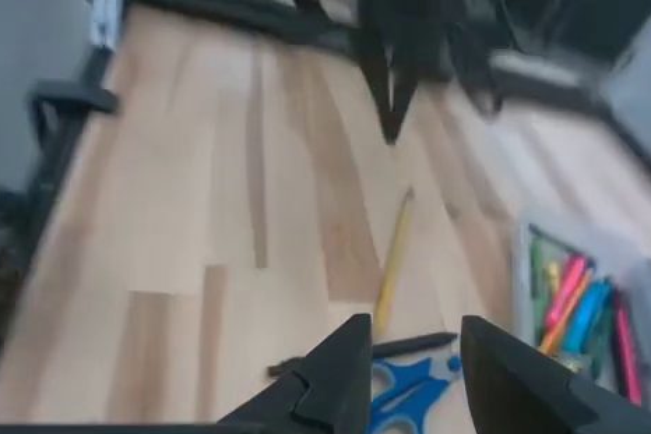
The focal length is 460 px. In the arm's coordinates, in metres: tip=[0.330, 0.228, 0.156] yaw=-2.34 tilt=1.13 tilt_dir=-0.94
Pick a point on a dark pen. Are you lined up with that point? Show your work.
Dark pen: pixel (415, 343)
Going straight down, the gripper lands: below the image
Error right in the image ≈ 0.082 m
Error up in the image ≈ 0.111 m
Image right, in the arm's axes = (cos(yaw), sin(yaw)) = (cos(-2.34), sin(-2.34)) = (-0.696, -0.718)
Image up, in the arm's axes = (-sin(yaw), cos(yaw)) = (0.718, -0.696)
Move = error right × image right + error up × image up = 0.082 × (-0.696, -0.718) + 0.111 × (0.718, -0.696) = (0.023, -0.136) m
Goal = tip + move = (0.330, 0.228) + (0.023, -0.136) = (0.353, 0.092) m
Distance to move = √(0.023² + (-0.136)²) = 0.138 m
Lined up (within 0.02 m)? 0.138 ≥ 0.02, so no
